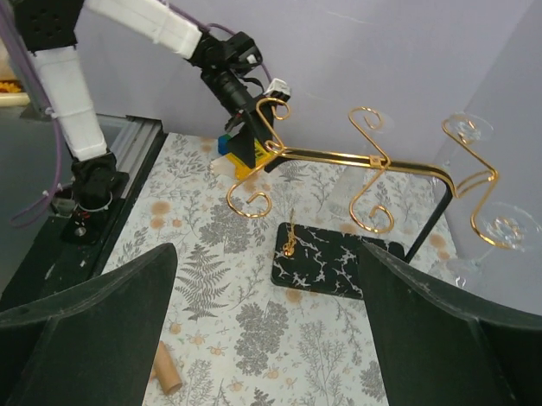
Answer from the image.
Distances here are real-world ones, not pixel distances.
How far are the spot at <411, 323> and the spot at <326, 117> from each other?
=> 32.1 in
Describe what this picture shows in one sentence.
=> A gripper's open black jaws look over a table with a leaf-patterned cloth, where a gold rack with curled hooks holds clear glasses and a white and black robot arm stands at the left.
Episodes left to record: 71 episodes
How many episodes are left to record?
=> There are 71 episodes left to record.
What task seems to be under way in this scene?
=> Hanging wine glasses on a rack
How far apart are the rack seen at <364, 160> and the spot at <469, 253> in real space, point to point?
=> 16.1 in
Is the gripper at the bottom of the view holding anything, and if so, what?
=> No, its dark jaws are open with nothing between them.
